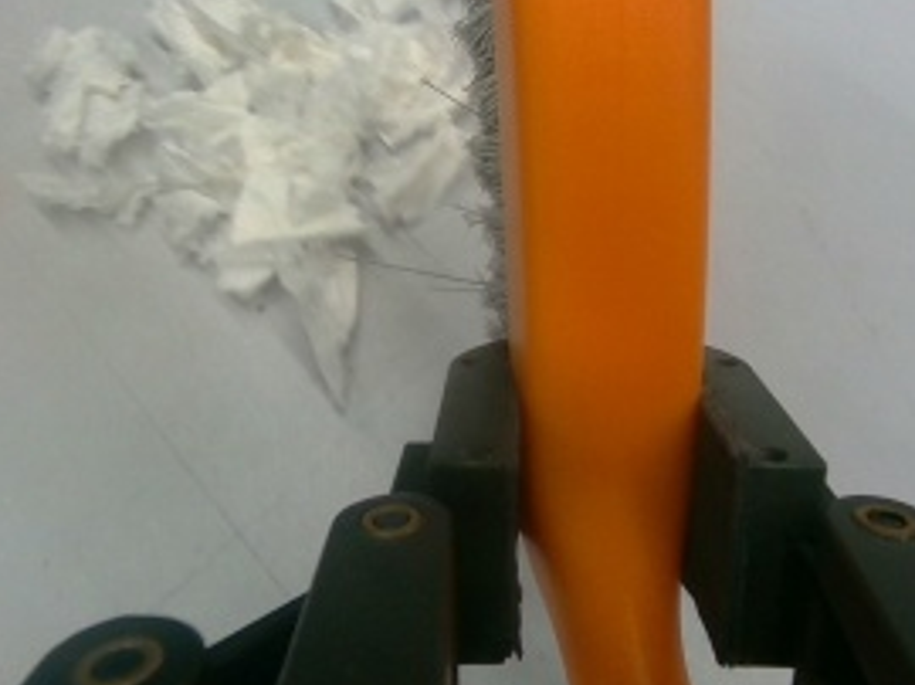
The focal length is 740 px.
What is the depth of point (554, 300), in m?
0.085
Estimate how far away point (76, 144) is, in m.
0.247
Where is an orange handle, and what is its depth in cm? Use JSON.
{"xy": [601, 18], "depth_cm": 7.7}
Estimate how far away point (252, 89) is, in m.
0.247
